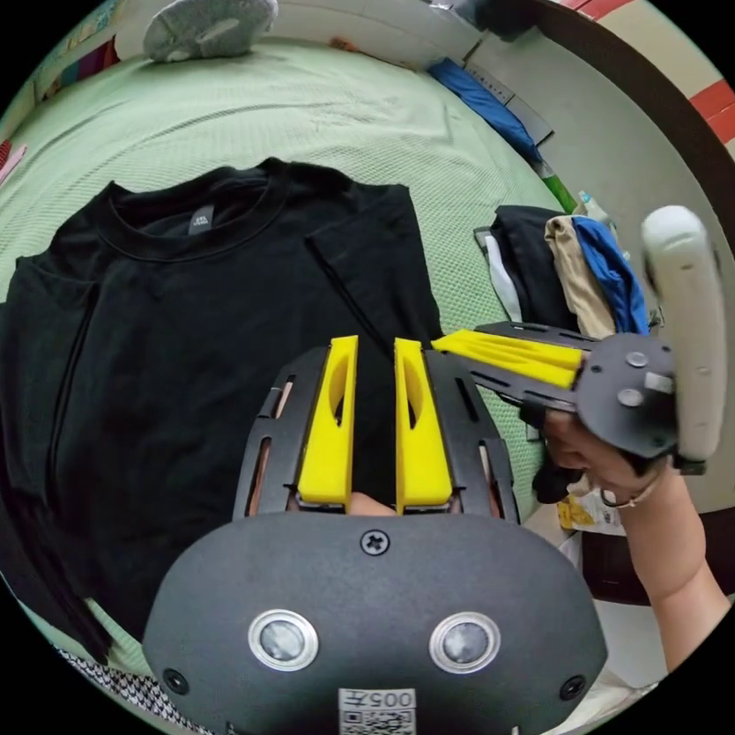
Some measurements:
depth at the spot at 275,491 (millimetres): 64
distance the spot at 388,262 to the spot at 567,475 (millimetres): 309
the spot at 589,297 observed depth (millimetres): 176
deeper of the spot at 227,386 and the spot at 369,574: spot at 227,386
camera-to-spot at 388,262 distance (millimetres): 213
